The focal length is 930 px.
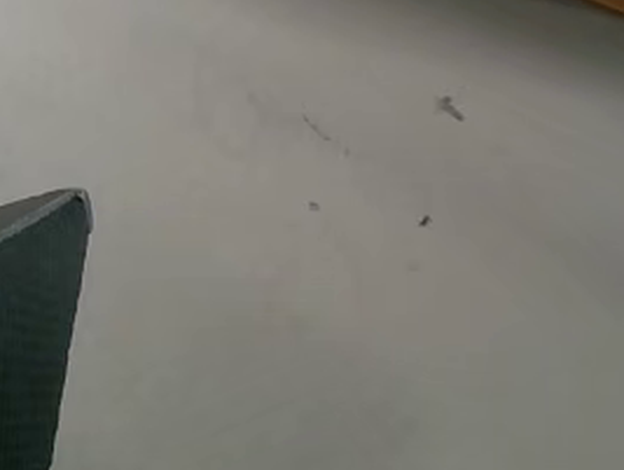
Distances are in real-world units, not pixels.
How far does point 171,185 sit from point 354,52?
0.065m

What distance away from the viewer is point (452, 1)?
0.826ft

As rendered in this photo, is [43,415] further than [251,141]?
No

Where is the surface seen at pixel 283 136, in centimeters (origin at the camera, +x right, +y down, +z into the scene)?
(-0.6, -2.2, 20.8)

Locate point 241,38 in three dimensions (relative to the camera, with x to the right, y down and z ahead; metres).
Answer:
(-0.017, -0.048, 0.224)

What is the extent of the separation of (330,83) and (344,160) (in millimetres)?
24

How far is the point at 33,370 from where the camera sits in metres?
0.085

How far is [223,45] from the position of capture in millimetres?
221

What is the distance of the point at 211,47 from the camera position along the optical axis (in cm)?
22.0

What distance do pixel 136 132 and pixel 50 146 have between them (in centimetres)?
1.9

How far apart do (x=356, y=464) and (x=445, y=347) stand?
0.106 ft

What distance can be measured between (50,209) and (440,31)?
0.172 metres

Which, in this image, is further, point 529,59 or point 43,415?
point 529,59

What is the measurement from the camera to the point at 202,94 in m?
0.211

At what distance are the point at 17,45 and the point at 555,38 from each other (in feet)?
0.470

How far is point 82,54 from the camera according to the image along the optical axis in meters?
0.211

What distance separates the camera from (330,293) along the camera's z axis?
7.27 inches

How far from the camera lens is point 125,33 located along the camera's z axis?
8.54 inches

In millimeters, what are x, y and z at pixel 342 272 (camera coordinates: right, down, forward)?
(6, 7, 189)

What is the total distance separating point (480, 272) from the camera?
196mm
